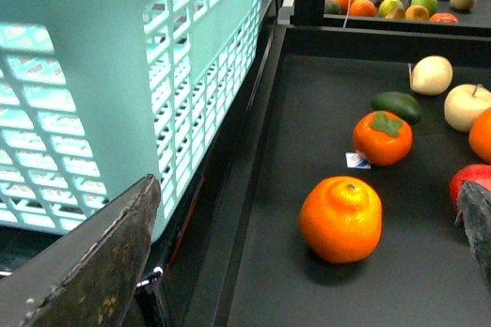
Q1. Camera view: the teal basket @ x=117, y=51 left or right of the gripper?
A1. Left.

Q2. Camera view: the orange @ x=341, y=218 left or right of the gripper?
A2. Right.

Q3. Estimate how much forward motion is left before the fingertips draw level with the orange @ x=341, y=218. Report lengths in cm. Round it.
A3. 22 centimeters.

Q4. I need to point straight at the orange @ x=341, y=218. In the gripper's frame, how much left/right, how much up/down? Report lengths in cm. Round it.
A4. Right 6 centimeters, down 23 centimeters.

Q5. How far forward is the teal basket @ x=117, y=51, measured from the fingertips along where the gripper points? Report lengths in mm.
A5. 75 millimeters.

